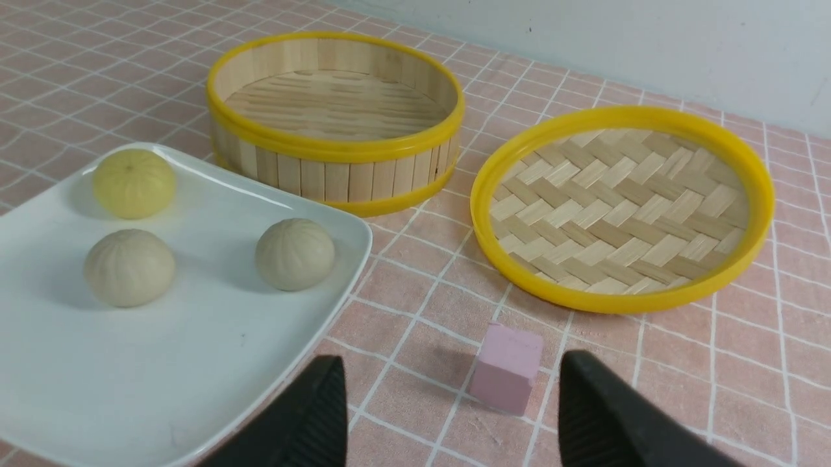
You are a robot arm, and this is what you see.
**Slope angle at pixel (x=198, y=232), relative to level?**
1 degree

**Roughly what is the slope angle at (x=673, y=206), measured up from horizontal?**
29 degrees

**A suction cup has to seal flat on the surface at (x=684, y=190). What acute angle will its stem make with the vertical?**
33 degrees

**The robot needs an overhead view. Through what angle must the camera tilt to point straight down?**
52 degrees

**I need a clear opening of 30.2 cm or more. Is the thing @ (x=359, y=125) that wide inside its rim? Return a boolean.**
false

